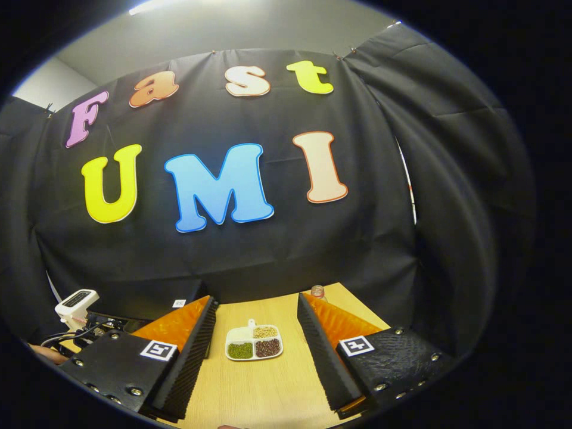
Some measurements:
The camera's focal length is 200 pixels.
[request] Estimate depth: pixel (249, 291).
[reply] About 65.5 cm.
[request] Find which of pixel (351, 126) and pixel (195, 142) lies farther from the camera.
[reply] Pixel (351, 126).
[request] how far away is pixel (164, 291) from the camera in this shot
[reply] About 43.1 cm.
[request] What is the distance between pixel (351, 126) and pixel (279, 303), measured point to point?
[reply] About 85.5 cm.
